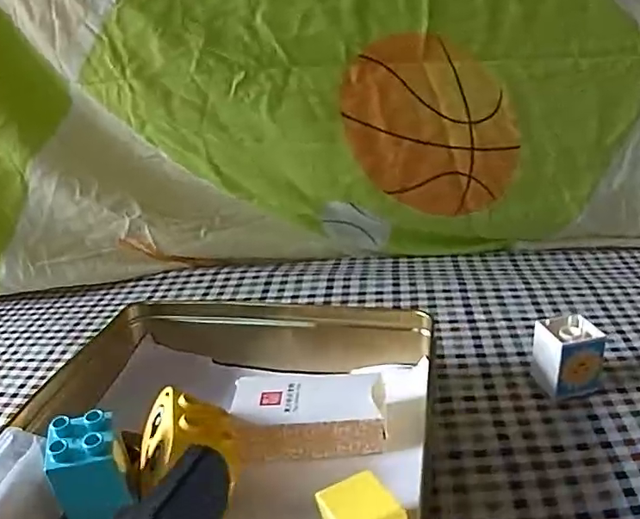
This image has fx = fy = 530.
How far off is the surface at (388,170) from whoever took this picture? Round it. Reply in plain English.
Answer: The surface at (388,170) lies at roughly 44 cm from the camera.
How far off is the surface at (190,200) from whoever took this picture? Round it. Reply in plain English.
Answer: The surface at (190,200) lies at roughly 48 cm from the camera.
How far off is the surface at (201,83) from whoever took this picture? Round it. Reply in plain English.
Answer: The surface at (201,83) lies at roughly 42 cm from the camera.
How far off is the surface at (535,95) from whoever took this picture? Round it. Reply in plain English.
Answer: The surface at (535,95) lies at roughly 41 cm from the camera.
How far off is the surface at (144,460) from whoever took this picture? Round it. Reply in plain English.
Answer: The surface at (144,460) lies at roughly 22 cm from the camera.
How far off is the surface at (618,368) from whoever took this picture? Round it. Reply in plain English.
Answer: The surface at (618,368) lies at roughly 30 cm from the camera.
